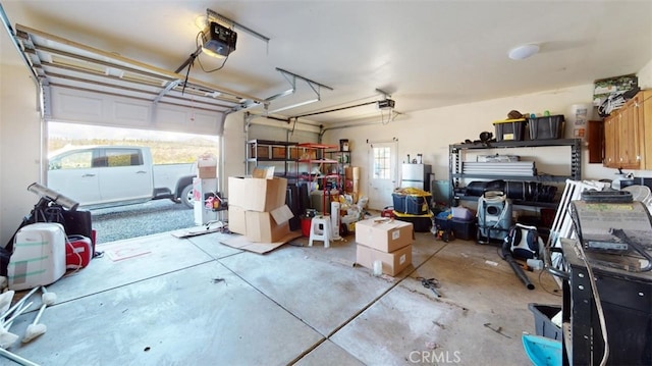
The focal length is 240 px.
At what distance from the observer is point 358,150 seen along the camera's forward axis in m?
6.63

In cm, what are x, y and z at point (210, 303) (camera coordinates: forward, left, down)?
(213, 103, 107)

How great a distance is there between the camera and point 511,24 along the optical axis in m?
2.09

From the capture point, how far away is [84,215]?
10.3ft

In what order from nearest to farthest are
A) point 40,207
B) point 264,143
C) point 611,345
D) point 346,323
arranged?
1. point 611,345
2. point 346,323
3. point 40,207
4. point 264,143

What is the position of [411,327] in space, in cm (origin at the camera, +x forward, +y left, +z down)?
(181, -64, 109)

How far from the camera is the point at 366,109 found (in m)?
5.23

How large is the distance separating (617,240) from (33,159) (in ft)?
17.8

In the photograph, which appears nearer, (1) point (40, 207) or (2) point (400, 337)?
(2) point (400, 337)

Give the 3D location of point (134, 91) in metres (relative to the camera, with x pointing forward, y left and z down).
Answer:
(3.53, 2.81, -1.35)

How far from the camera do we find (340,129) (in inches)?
274

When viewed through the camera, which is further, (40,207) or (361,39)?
(40,207)

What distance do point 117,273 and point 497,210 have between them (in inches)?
199

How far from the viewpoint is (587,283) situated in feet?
3.01

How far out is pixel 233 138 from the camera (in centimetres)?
507

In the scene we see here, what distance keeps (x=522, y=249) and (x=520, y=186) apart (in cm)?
128

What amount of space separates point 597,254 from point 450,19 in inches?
77.2

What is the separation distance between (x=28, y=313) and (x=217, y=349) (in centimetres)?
176

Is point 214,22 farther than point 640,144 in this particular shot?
No

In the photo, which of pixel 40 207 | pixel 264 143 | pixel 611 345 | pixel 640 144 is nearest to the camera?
pixel 611 345

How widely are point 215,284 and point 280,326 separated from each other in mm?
1013

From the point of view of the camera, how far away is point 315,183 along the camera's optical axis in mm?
5312

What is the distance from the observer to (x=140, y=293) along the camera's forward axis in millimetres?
2312
